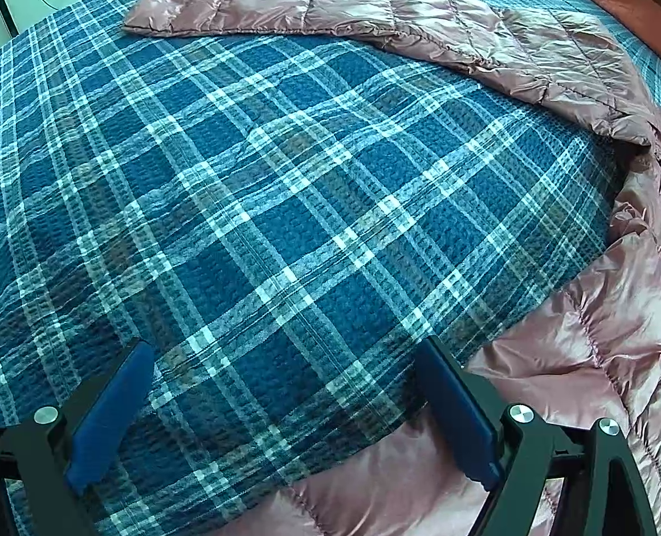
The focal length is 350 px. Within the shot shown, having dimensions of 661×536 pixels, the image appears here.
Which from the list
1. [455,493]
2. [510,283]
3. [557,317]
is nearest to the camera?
[455,493]

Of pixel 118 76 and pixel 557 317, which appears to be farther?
pixel 118 76

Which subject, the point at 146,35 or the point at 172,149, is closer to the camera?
the point at 172,149

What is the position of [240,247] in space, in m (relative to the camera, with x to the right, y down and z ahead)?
(-0.034, -0.008, 0.129)

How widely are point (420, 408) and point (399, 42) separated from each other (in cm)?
20.1

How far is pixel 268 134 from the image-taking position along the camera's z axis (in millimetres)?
154

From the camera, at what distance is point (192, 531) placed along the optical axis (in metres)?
0.085

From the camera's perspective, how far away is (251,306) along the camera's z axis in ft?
0.397

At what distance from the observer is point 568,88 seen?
6.75 inches

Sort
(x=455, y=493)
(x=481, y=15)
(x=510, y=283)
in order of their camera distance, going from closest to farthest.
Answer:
(x=455, y=493), (x=510, y=283), (x=481, y=15)

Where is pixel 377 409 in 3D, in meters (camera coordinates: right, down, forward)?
(0.017, 0.047, 0.111)

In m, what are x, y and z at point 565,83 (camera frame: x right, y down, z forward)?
(0.163, -0.118, 0.173)

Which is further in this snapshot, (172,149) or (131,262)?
(172,149)

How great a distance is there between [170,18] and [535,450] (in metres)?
0.292

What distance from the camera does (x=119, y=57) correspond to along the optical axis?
0.179m

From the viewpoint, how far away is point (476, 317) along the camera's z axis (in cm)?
12.8

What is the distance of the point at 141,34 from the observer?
7.59 inches

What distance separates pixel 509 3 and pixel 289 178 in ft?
1.454

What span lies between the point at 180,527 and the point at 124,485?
0.078ft

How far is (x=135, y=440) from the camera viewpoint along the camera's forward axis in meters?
0.095

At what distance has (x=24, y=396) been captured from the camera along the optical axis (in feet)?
0.296

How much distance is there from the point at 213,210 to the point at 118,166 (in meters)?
0.058

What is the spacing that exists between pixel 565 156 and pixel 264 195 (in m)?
0.179
